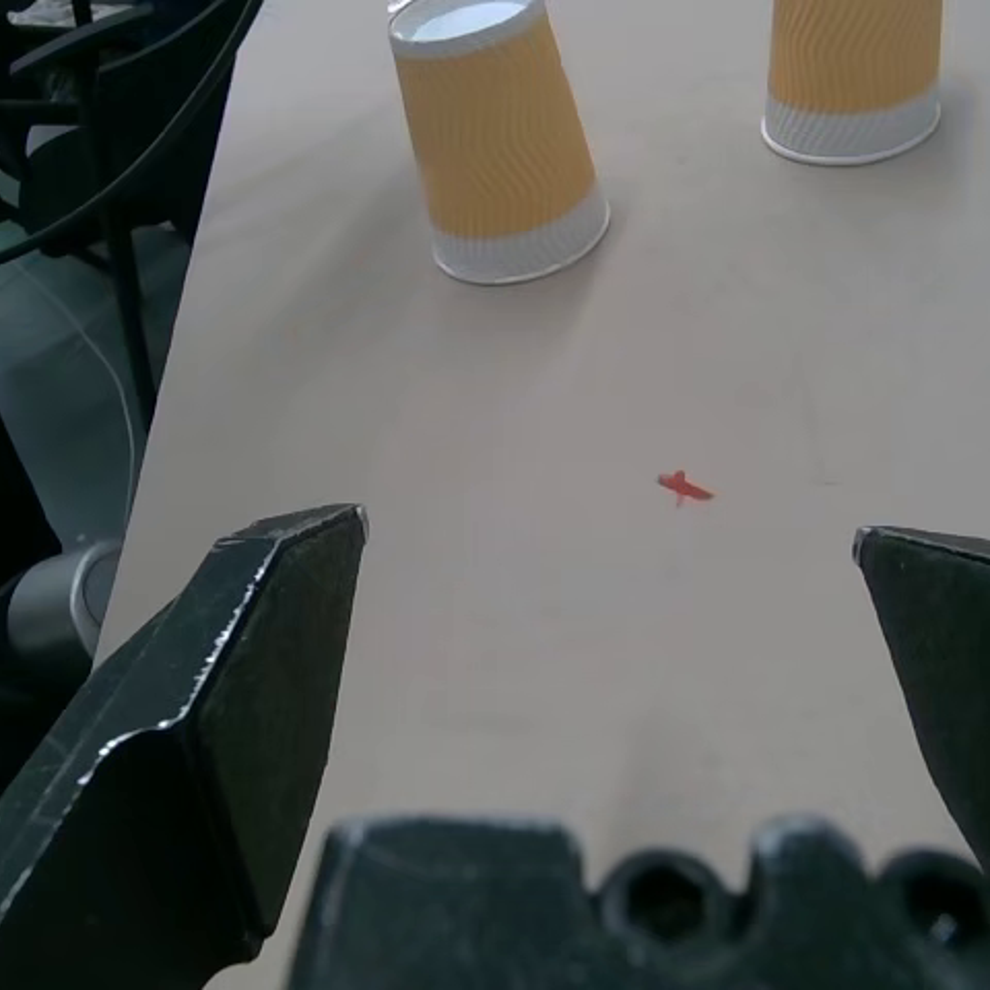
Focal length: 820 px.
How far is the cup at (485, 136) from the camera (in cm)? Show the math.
Actual size ≈ 6.0 cm
Opposite edges: (414, 151), (578, 118)
Size in pixels = √((578 − 414)² + (151 − 118)²) = 167 px
Depth = focal length × actual size / size in pixels = 820 × 6.0 / 167 = 29.5 cm
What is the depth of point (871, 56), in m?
0.29
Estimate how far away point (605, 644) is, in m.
0.21
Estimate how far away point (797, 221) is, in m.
0.32
